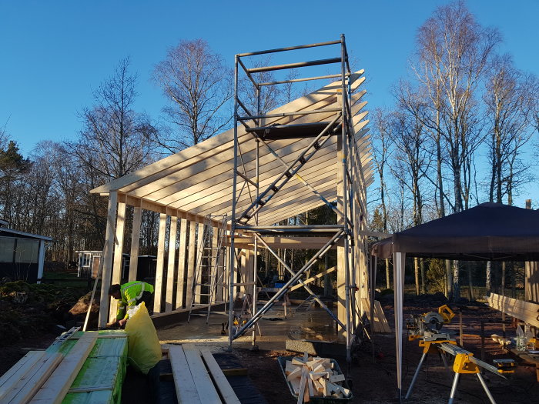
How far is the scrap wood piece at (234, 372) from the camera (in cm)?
496.7
